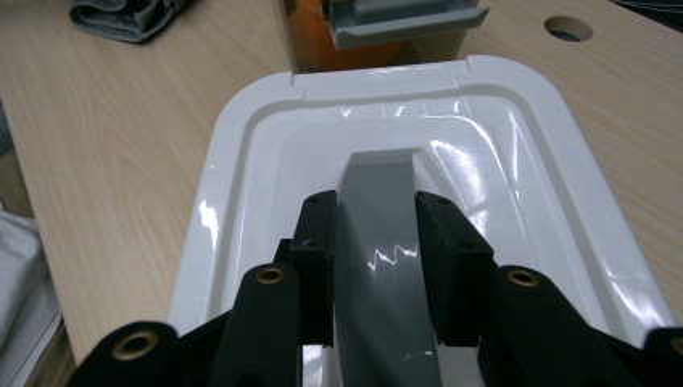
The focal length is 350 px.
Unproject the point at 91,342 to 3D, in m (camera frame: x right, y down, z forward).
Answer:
(-0.149, 0.089, 0.207)

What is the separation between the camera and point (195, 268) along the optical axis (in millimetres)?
115

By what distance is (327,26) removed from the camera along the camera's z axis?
21.2cm

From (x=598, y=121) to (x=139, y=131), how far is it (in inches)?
15.65

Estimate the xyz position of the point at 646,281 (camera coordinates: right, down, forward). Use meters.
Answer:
(0.084, 0.024, 0.096)

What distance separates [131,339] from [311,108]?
0.136m

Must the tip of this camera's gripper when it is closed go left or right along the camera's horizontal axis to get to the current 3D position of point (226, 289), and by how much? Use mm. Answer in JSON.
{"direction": "left", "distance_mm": 46}

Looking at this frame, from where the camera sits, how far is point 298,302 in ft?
0.202

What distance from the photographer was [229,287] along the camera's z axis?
0.378 ft

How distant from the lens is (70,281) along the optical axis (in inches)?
8.97

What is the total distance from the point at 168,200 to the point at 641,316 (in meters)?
0.271

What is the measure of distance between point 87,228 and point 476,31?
403mm

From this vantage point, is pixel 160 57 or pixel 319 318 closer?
pixel 319 318

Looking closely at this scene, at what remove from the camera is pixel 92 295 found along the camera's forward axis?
22.2 cm

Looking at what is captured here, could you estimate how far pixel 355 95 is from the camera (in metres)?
0.172

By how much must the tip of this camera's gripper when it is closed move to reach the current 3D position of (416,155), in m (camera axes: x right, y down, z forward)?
(0.023, -0.023, 0.038)

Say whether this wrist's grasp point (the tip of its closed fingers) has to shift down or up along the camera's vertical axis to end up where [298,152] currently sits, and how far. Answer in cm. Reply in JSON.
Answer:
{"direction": "up", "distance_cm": 2.5}

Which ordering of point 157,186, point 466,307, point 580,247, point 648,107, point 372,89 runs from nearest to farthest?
point 466,307, point 580,247, point 372,89, point 157,186, point 648,107

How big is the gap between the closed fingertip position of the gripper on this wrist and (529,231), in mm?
58

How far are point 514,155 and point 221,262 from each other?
0.415ft

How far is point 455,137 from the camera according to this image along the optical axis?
6.24 inches

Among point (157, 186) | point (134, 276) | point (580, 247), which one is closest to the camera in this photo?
point (580, 247)

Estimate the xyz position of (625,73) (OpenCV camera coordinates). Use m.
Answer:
(0.274, -0.116, 0.335)

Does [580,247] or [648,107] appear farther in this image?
[648,107]

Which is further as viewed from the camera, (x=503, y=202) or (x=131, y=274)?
(x=131, y=274)

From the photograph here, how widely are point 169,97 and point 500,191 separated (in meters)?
0.305

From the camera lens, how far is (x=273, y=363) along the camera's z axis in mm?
49
